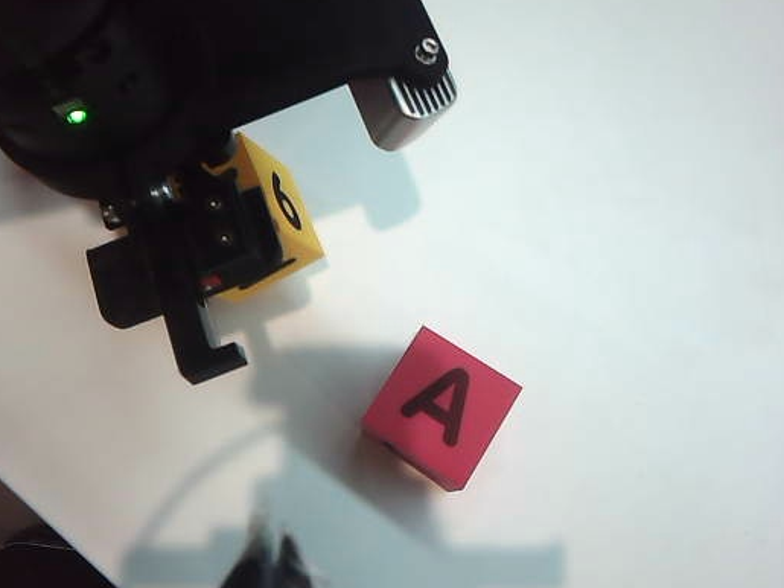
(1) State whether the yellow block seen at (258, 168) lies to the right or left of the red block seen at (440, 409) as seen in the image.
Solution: left
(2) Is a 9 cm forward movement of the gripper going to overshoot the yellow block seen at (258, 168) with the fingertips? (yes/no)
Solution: no
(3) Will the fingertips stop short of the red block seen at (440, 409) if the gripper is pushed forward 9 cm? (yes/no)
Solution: yes
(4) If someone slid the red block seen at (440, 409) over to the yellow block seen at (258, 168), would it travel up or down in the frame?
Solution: up
